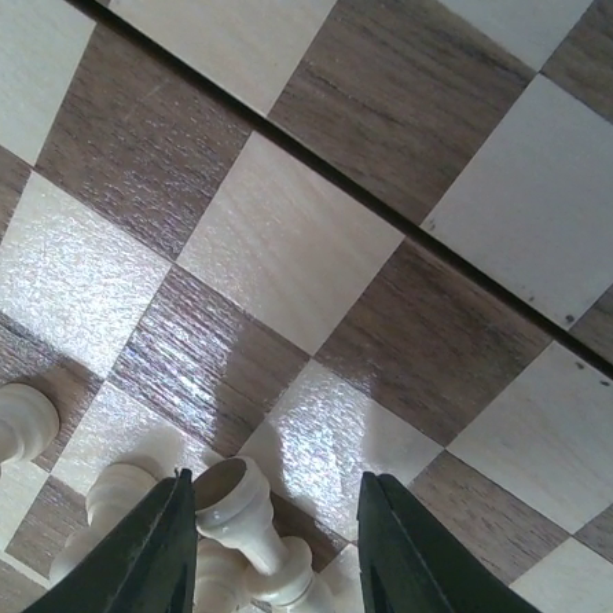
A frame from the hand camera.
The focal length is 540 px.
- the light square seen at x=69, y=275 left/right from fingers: left: 0.040 meters
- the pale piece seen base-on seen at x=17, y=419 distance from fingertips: 0.054 meters
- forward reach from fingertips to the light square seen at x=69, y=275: 0.023 meters
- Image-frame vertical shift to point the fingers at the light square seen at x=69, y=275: up
